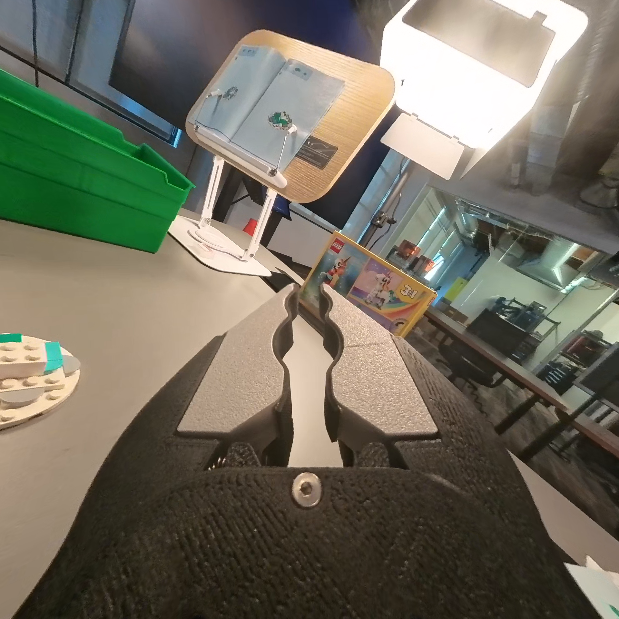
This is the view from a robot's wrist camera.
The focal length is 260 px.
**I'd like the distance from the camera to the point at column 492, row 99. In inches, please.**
13.8 inches.

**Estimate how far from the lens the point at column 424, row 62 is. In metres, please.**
0.362 metres.

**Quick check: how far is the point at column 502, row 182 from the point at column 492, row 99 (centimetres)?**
503.0 centimetres.

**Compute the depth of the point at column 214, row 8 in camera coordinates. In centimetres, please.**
102.1 centimetres.

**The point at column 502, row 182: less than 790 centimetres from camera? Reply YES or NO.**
YES.

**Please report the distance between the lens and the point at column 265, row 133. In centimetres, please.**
42.4 centimetres.

